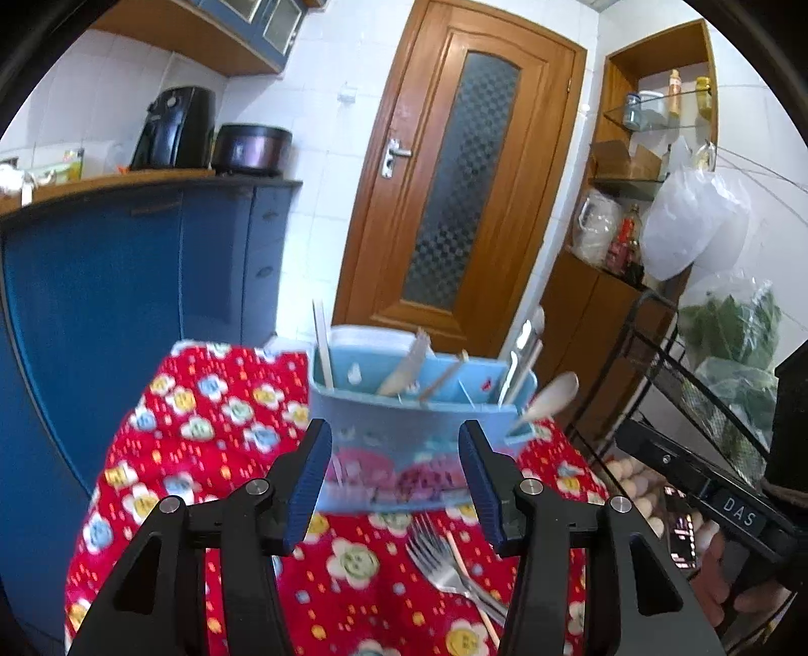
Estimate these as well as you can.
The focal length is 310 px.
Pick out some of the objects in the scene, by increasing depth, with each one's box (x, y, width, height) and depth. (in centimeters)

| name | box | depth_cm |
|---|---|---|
| blue plastic utensil holder | [308, 347, 229, 166] | 20.9 |
| metal fork | [406, 518, 102, 108] | 21.8 |
| spoon | [509, 372, 70, 61] | 25.1 |
| blue cabinet | [180, 186, 74, 158] | 70.3 |
| cardboard box | [592, 140, 70, 40] | 83.5 |
| dark rice cooker | [211, 124, 81, 53] | 88.0 |
| white plastic bag | [572, 190, 49, 76] | 98.0 |
| blue cabinet | [241, 187, 53, 160] | 104.7 |
| brown wooden door | [334, 0, 248, 356] | 122.5 |

